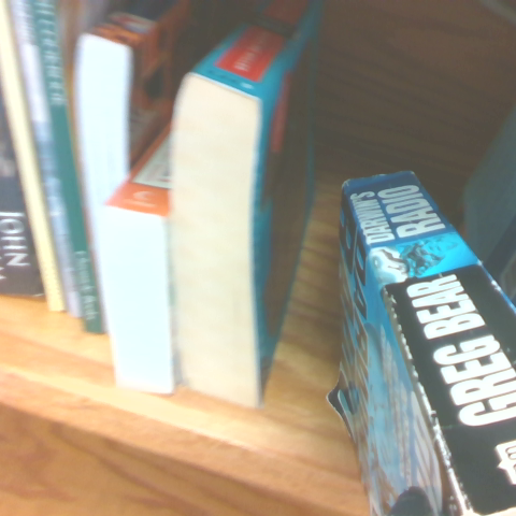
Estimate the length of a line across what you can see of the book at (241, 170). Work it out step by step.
Physical size: about 15.8 cm
Opposite edges: (232, 401), (248, 23)
Apparent size = sqrt((248 - 232)^2 + (401 - 23)^2) = 378 px
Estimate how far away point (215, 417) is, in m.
0.270
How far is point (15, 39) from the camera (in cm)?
22.9
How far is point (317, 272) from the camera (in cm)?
37.1
